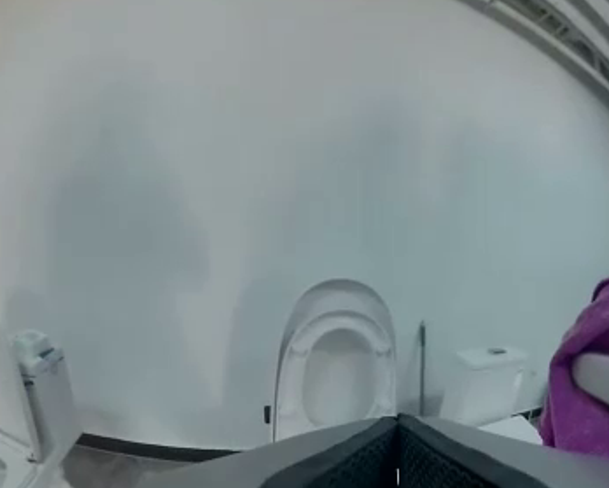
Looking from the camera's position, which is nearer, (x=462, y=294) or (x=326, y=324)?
(x=326, y=324)

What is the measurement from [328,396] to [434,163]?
1098 mm

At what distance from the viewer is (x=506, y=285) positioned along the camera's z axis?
46.16 inches

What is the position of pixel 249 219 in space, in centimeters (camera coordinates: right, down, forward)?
(-22.2, -9.9, 111.6)

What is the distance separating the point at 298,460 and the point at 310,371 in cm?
81.1

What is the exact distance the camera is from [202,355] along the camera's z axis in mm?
1122

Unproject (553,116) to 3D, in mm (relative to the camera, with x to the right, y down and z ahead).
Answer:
(1486, -913, 1154)

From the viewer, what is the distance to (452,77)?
1.128 metres

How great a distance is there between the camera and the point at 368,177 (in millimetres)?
1127

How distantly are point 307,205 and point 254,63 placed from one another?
2.161ft

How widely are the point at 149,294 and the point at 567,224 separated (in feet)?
7.700

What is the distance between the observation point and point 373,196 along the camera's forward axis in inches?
44.51

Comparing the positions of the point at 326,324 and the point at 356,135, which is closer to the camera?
the point at 326,324

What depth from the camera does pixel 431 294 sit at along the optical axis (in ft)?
3.785

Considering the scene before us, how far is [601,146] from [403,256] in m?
1.930

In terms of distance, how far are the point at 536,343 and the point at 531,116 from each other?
148.1cm

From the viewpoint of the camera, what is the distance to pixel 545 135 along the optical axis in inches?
45.45

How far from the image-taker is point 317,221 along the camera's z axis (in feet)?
3.693

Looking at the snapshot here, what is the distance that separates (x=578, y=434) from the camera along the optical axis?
0.059m

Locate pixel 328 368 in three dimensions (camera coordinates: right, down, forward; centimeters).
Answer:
(6.1, 40.1, 80.9)

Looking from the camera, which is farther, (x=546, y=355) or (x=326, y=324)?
(x=546, y=355)
